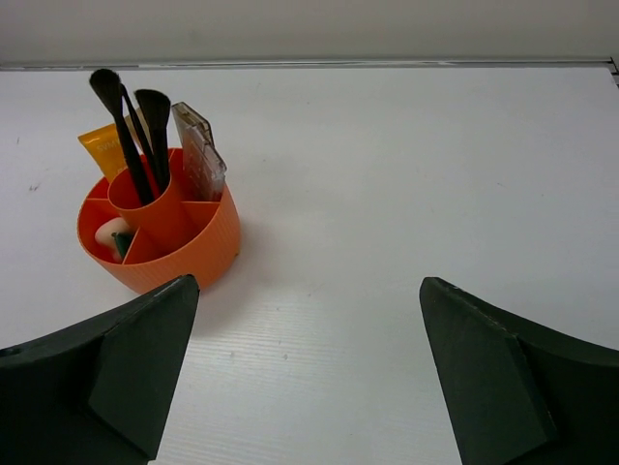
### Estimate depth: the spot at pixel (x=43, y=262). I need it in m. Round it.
Estimated at 0.46 metres.

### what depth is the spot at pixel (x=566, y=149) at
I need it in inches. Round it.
Somewhere near 19 inches.

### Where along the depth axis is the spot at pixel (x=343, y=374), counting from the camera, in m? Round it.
Depth: 0.35 metres.

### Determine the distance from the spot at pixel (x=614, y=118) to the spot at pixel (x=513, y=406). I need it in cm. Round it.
Around 58 centimetres, point to point.

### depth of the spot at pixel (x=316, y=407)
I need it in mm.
About 337 millimetres.

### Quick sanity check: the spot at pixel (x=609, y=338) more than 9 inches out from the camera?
Yes

